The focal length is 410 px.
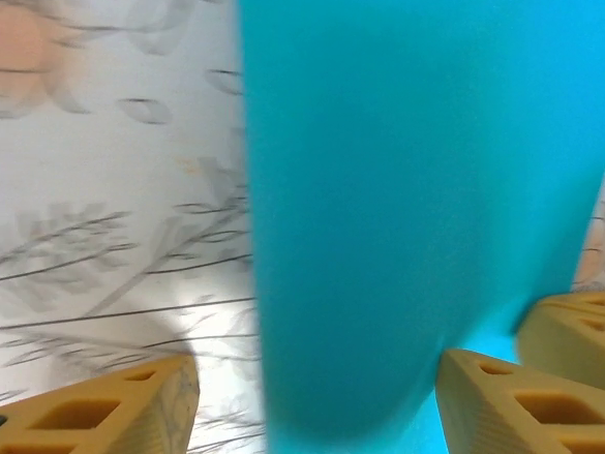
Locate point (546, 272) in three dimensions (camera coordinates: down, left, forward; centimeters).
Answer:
(1.2, -6.3, 10.5)

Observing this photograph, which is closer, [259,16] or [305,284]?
[259,16]

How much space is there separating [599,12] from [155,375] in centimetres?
11.2

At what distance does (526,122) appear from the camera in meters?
0.09

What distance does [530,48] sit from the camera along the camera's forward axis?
0.257ft

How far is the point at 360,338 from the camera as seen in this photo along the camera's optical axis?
0.323ft

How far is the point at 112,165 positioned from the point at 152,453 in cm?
5.2

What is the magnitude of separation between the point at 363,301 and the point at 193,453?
0.06 meters

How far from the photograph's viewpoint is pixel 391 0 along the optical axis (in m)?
0.07

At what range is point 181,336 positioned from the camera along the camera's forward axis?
91mm

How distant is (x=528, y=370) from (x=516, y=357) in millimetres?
37

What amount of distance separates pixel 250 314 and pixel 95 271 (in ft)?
0.11

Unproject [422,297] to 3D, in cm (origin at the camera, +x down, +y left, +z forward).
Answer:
(1.7, -2.8, 9.7)

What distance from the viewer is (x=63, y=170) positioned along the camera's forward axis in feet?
0.23

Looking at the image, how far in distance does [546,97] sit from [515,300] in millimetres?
51

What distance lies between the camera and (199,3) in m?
0.06

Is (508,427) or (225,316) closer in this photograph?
(508,427)

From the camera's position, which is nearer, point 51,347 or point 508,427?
point 508,427

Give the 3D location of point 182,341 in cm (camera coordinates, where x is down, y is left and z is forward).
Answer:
(2.6, 2.7, 9.2)

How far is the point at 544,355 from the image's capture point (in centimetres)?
10.0

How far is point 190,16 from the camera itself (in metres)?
0.07
